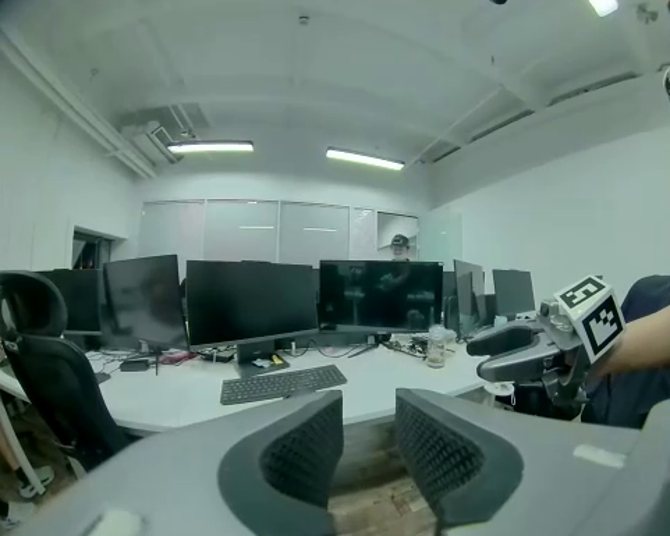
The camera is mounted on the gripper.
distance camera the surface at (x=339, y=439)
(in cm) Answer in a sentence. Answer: From where the picture was taken, the surface at (x=339, y=439) is about 9.1 cm away.
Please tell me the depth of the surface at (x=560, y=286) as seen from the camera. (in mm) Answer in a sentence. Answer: From the viewpoint of this photo, the surface at (x=560, y=286) is 1521 mm away.
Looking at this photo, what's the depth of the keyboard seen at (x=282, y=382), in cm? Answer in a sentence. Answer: The camera is separated from the keyboard seen at (x=282, y=382) by 66.7 cm.
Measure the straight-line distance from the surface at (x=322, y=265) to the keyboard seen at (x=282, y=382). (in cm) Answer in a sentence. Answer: The estimated distance from the keyboard seen at (x=282, y=382) to the surface at (x=322, y=265) is 54.9 cm.
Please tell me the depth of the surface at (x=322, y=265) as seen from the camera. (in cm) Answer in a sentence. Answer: From where the picture was taken, the surface at (x=322, y=265) is about 101.6 cm away.
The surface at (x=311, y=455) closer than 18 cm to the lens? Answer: Yes.
